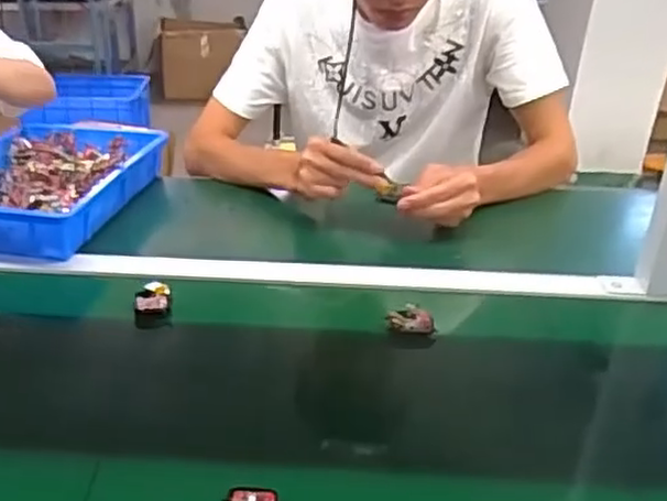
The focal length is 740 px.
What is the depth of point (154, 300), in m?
0.767
